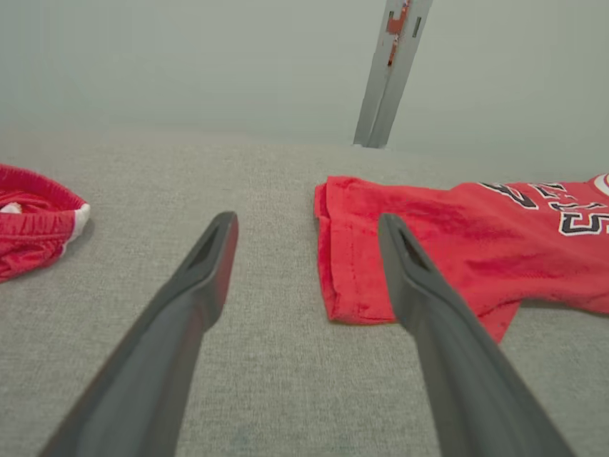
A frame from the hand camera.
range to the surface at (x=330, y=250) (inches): 9.9
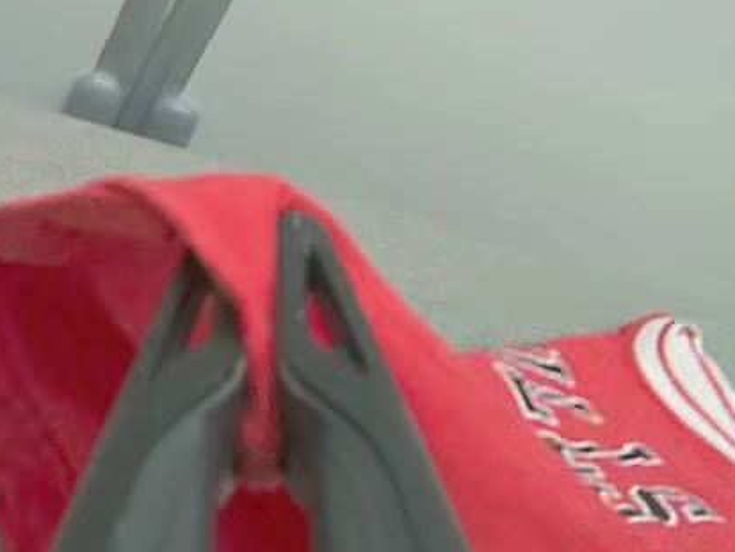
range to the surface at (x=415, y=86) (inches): 29.9
